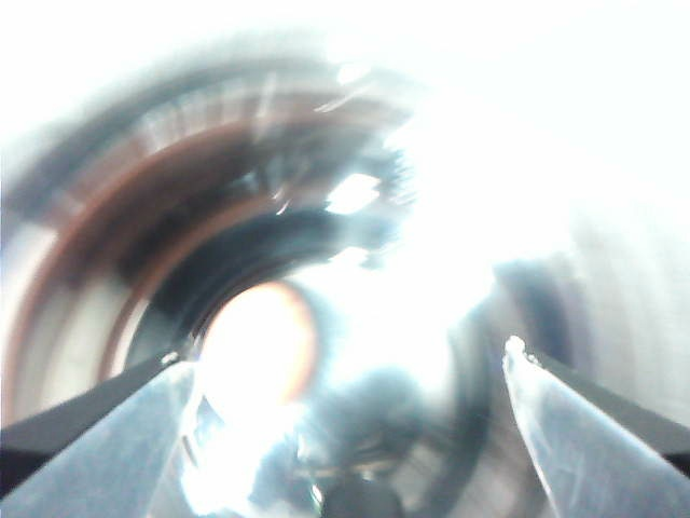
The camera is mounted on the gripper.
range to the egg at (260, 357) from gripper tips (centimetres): 13
